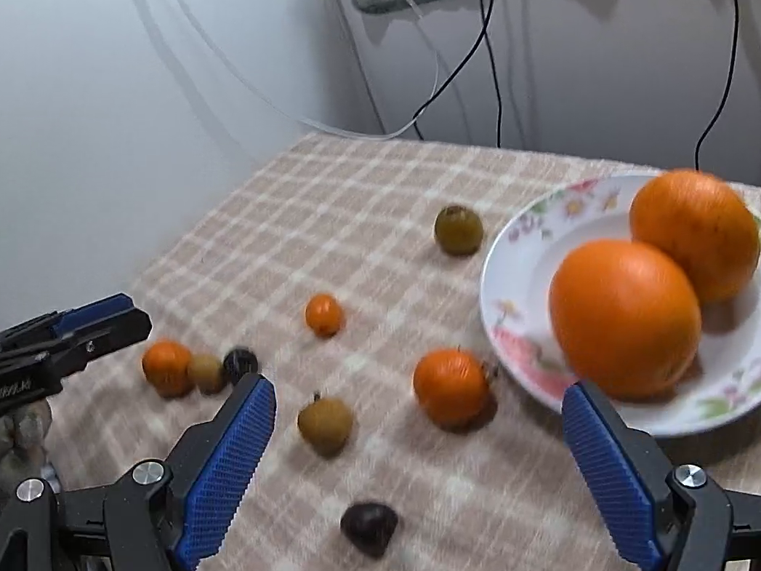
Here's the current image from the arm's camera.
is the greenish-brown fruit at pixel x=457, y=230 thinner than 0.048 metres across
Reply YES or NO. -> YES
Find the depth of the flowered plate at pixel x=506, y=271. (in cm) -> 24.3 centimetres
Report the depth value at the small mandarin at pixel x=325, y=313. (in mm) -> 275 millimetres
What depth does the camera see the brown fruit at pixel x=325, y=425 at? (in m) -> 0.205 metres
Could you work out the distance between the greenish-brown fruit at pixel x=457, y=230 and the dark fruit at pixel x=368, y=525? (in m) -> 0.189 metres
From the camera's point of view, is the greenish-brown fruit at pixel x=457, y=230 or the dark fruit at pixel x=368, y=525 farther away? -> the greenish-brown fruit
